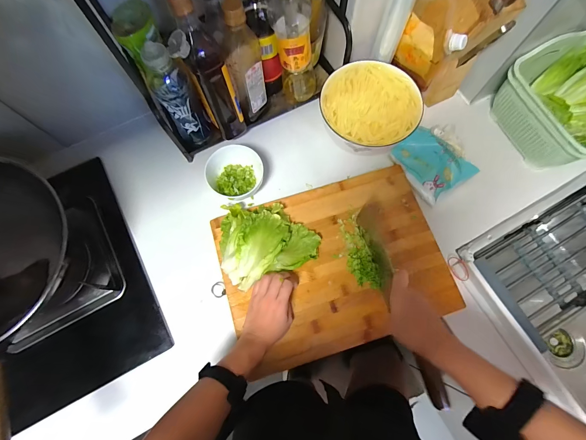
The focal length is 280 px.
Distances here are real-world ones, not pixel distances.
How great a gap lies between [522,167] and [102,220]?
36.66 inches

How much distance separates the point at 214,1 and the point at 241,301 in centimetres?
52.2

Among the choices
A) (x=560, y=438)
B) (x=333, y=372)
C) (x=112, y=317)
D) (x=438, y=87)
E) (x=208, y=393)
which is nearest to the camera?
(x=560, y=438)

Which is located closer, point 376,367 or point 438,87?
point 438,87

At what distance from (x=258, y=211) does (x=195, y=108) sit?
9.10 inches

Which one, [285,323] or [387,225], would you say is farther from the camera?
[387,225]

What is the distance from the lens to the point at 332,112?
1.817ft

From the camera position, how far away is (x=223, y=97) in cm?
52.2

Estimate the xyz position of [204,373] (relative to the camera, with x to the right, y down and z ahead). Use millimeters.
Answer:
(-128, 222, 410)

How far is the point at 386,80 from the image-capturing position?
0.574 m

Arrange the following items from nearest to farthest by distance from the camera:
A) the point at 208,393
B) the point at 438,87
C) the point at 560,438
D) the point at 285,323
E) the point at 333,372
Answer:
the point at 560,438, the point at 208,393, the point at 285,323, the point at 438,87, the point at 333,372

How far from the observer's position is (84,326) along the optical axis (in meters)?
0.512

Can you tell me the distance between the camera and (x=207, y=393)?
0.353 metres

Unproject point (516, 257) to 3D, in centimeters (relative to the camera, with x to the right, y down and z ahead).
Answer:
(50.2, 8.5, 63.6)

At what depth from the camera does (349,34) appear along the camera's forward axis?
53.9cm

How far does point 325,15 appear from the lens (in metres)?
0.566

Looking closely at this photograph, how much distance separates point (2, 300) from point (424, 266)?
756mm

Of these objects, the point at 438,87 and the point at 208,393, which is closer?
the point at 208,393

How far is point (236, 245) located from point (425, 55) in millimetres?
519

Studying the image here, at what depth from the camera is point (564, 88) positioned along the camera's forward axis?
56.8 centimetres

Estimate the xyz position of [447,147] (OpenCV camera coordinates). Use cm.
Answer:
(29.7, -14.0, 54.5)

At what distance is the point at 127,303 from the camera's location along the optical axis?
543 mm
